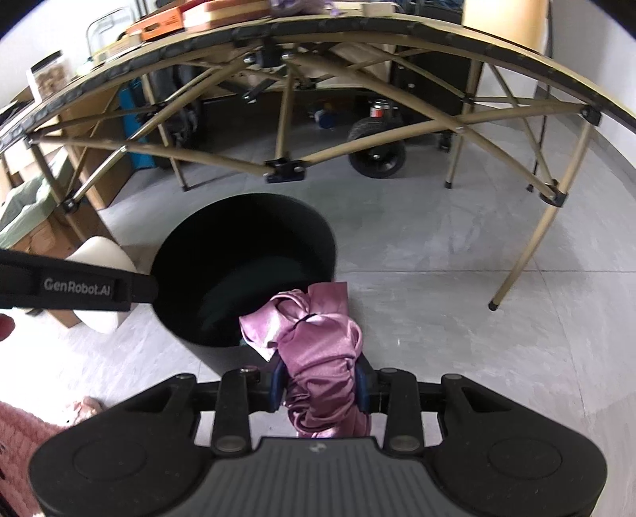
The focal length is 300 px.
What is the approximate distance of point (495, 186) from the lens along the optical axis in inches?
32.28

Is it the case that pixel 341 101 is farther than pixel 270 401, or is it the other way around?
pixel 341 101

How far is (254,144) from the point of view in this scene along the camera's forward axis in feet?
3.238

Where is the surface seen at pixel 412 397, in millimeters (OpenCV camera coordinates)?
(26, 32, 77)

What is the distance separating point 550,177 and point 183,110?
0.883 metres

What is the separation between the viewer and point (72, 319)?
557 millimetres

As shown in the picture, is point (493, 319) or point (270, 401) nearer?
point (270, 401)

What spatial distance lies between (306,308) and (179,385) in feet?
0.281

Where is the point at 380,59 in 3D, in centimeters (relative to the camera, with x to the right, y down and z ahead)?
(13.9, -52.1, 52.1)

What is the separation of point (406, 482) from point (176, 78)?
3.002ft

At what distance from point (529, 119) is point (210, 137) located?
5.503ft

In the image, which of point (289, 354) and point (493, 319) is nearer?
point (289, 354)

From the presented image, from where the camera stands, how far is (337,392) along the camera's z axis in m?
0.115

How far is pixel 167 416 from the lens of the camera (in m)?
0.063

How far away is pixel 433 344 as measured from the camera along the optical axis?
0.530m

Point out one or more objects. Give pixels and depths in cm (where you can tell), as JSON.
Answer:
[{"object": "bunched purple satin cloth", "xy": [313, 341], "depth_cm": 12.5}, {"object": "pink knitted sleeve", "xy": [20, 434]}]

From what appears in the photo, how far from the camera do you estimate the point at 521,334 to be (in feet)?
1.725

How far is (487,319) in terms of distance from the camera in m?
0.552
